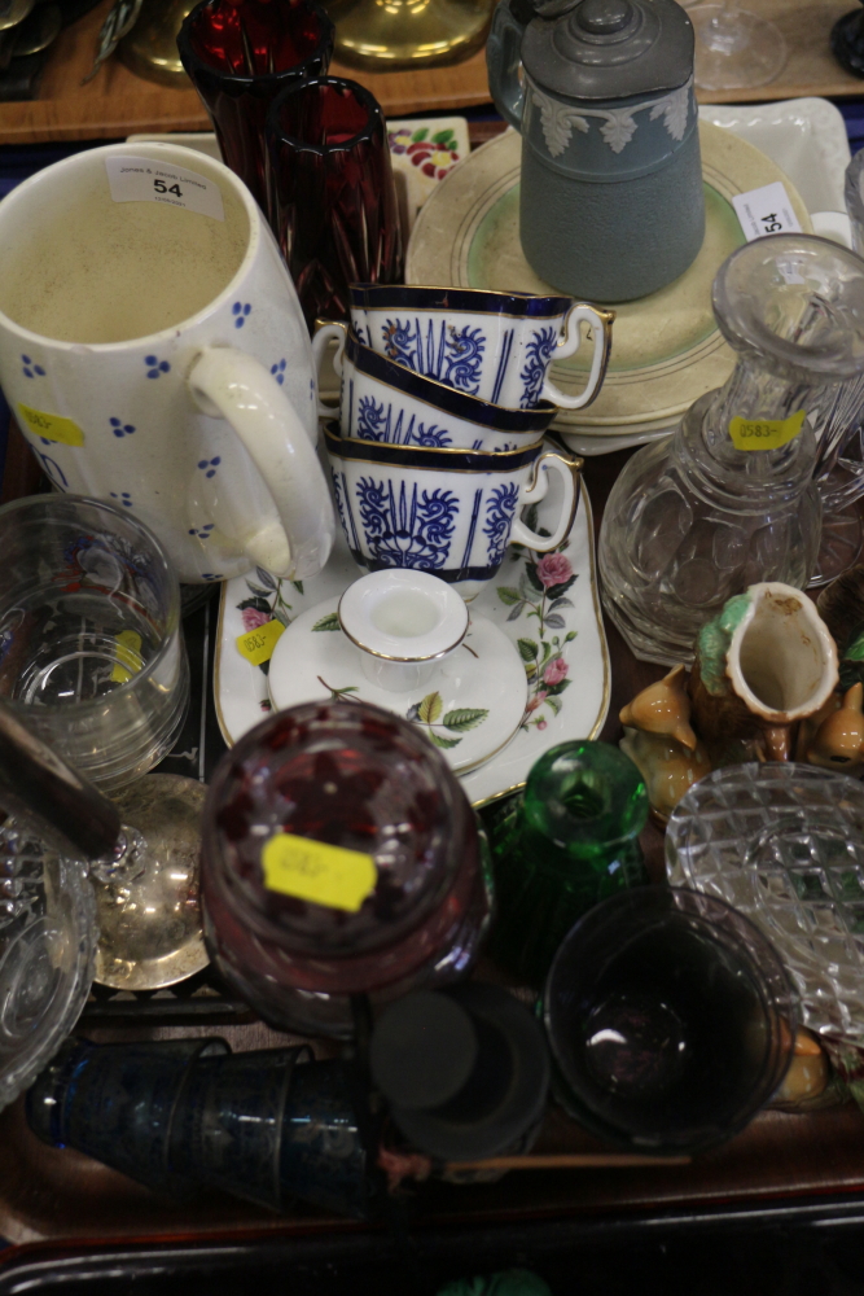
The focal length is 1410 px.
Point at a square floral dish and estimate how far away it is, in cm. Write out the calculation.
Pixel: (509, 600)
Opposite edges: (218, 643), (602, 643)
Span in the image = 602 - 218 = 384 px
Actual span ~ 18.3 cm
Distance from the camera = focal length * actual span / span in the image = 1410 * 18.3 / 384 = 67.2 cm
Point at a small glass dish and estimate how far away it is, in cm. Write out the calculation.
Pixel: (667, 1021)
Opposite edges: (665, 889), (670, 1154)
Span in the image = sqrt((670 - 665)**2 + (1154 - 889)**2) = 265 px
Actual span ~ 9.8 cm
Distance from the camera = focal length * actual span / span in the image = 1410 * 9.8 / 265 = 52.1 cm
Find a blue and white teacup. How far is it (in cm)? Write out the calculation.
Pixel: (483, 338)
Opposite edges: (351, 315), (608, 362)
Span in the image = sqrt((608 - 351)**2 + (362 - 315)**2) = 261 px
Actual span ~ 11.6 cm
Distance from the camera = focal length * actual span / span in the image = 1410 * 11.6 / 261 = 62.7 cm
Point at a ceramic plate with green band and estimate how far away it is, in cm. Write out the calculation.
Pixel: (647, 324)
Opposite edges: (421, 215), (728, 347)
Span in the image = sqrt((728 - 421)**2 + (347 - 215)**2) = 334 px
Actual span ~ 18.2 cm
Distance from the camera = focal length * actual span / span in the image = 1410 * 18.2 / 334 = 76.8 cm
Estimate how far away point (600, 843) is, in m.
0.512
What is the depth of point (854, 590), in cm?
65.8
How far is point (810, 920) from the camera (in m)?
0.582
